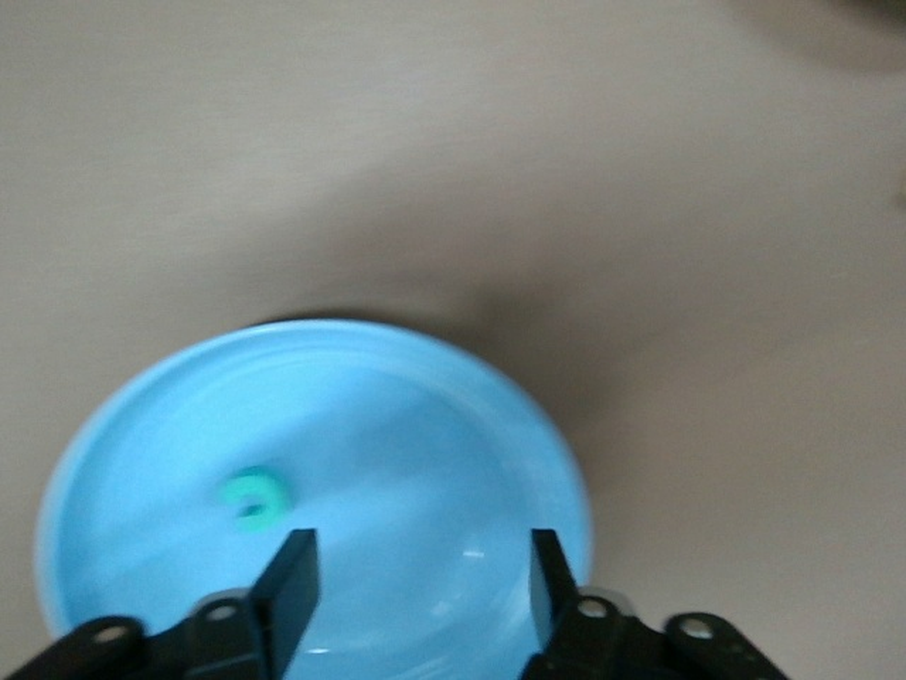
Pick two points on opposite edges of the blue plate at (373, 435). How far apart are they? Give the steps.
Physical size ≈ 18.9 cm
Opposite edges: (44, 500), (585, 500)
Size in the image = 585 − 44 = 541 px
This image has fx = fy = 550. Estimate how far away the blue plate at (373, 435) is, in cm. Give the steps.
Depth = focal length × physical size / size in the image = 550 × 18.9 / 541 = 19.2 cm
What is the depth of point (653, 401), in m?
0.23
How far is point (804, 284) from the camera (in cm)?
22.7
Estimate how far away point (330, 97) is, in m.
0.19
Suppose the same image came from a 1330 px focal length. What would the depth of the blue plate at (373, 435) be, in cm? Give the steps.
Depth = focal length × physical size / size in the image = 1330 × 18.9 / 541 = 46.5 cm
